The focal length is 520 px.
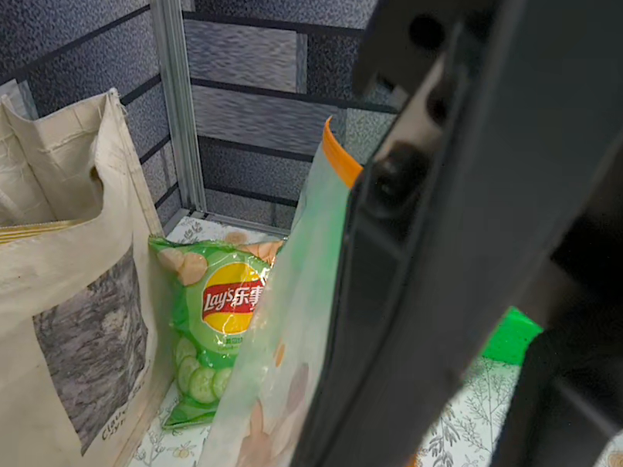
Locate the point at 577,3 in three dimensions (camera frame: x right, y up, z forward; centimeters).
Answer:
(2.6, 2.1, 5.9)

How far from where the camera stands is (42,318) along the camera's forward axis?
1.185ft

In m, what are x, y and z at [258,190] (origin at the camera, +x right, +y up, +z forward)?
(-0.097, 0.066, 0.944)

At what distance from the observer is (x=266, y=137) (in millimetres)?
890

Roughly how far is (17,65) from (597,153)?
0.66 m

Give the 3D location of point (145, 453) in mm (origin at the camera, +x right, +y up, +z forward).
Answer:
(-184, -229, 538)

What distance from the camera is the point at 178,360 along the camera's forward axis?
56.7 centimetres

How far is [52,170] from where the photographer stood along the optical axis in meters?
0.52

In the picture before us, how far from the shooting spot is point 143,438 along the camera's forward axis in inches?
21.78

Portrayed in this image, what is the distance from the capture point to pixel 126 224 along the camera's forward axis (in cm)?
41.6

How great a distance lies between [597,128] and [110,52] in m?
0.78

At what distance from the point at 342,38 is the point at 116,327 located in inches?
20.39

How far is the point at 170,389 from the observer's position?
2.008 ft

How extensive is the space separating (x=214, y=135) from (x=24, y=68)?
13.98 inches

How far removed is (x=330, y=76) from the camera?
80.9 cm

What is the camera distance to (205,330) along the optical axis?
1.837ft

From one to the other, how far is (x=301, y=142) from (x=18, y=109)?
0.42m
